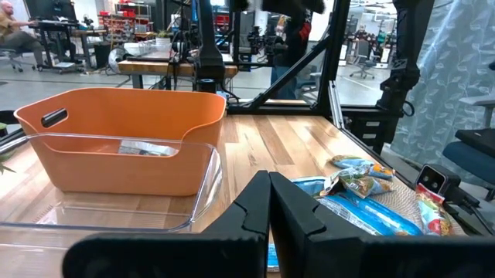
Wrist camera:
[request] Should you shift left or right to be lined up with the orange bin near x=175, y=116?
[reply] Left
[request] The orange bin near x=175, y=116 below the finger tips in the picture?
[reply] No
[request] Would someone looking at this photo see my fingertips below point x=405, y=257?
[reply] No
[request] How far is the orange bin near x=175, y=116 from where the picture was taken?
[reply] 51.0 centimetres
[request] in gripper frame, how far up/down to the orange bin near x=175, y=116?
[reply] 7.0 centimetres down
